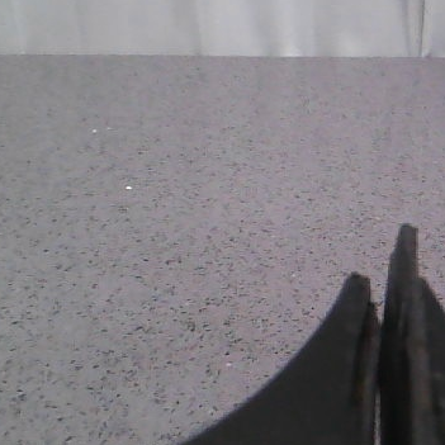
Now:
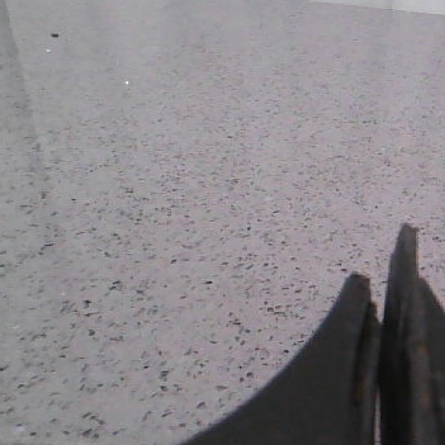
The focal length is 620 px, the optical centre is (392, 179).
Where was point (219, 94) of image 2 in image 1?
[0, 247]
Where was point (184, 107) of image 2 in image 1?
out of view
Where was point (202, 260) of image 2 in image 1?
out of view
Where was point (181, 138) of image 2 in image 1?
out of view
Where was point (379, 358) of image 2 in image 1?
on the gripper
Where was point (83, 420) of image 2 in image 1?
out of view
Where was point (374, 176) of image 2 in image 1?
[174, 352]
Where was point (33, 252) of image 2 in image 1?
out of view
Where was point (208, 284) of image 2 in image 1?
out of view
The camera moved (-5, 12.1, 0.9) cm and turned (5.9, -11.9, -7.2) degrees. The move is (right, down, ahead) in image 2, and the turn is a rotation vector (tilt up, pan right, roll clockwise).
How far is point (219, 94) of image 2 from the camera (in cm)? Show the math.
Same point in image 1: (0, 247)
Lens distortion: small
Corrected for the turn = (0, 247) rotated by (-5.9, 11.9, 7.2) degrees = (149, 264)
Shift in y = 264 - 94 = 170 px
Pixels from centre = 264 - 179 = 85 px
Depth = (focal length · move down - pixels from centre · move ahead) / shift = (620 · 12.1 - 85 · 0.9) / 170 = (7502 - 76.5) / 170 = 7425.5 / 170 = 43.7 cm
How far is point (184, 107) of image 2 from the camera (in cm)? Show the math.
Same point in image 1: out of view, so can't triangulate
Estimated depth ≈ 40.8 cm
